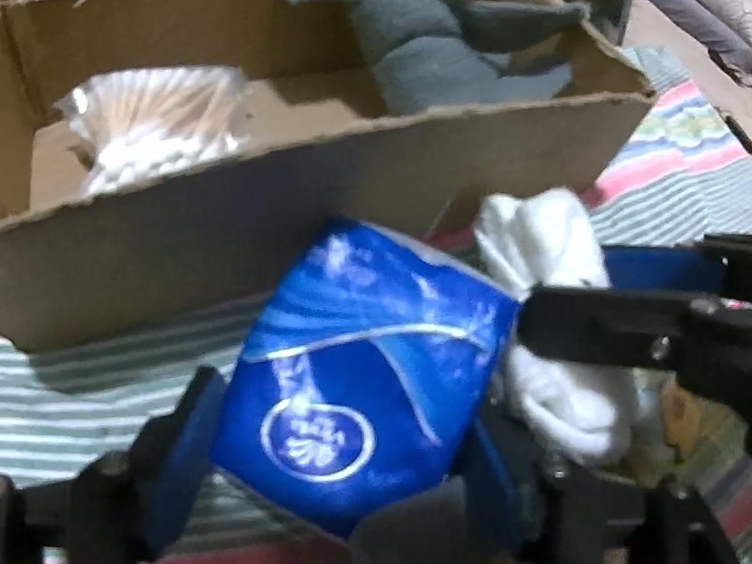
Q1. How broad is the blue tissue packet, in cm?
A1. 5.5 centimetres.

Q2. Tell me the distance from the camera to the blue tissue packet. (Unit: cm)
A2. 9.6 centimetres.

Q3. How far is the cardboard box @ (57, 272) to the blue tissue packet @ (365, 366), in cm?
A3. 7.2 centimetres.

